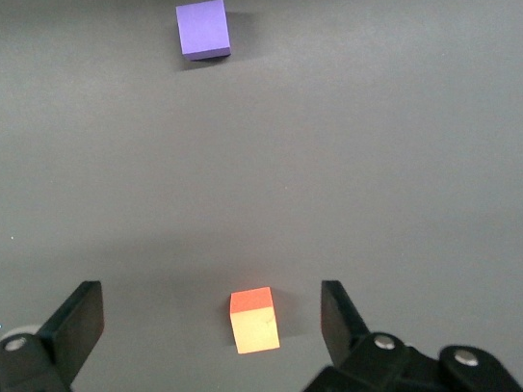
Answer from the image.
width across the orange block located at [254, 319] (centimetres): 6.4
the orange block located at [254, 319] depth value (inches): 20.7
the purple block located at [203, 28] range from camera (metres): 0.474
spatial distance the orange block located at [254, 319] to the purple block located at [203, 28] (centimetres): 40.2
